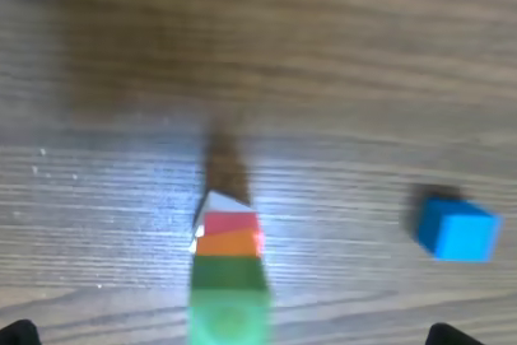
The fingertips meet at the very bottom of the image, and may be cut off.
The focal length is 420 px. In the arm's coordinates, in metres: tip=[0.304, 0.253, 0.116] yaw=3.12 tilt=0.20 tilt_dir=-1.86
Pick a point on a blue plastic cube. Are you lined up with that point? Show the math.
Blue plastic cube: pixel (457, 233)
Where the gripper would land: (229, 264)
Gap right in the picture ≈ 0.118 m
Gap up in the picture ≈ -0.010 m, ignoring height (the point only appears above the landing spot because of the viewpoint)
Picture right, in the arm's axes = (cos(yaw), sin(yaw)) = (cos(3.12), sin(3.12)) = (-1.000, 0.022)
Picture up, in the arm's axes = (-sin(yaw), cos(yaw)) = (-0.022, -1.000)
Move = gap right * picture right + gap up * picture up = 0.118 * (-1.000, 0.022) + (-0.010) * (-0.022, -1.000) = (-0.118, 0.013) m
Goal = tip + move = (0.304, 0.253) + (-0.118, 0.013) = (0.186, 0.266) m
Distance to move = sqrt((-0.118)^2 + 0.013^2) = 0.119 m
Lined up (within 0.02 m)? 0.119 >= 0.02, so no
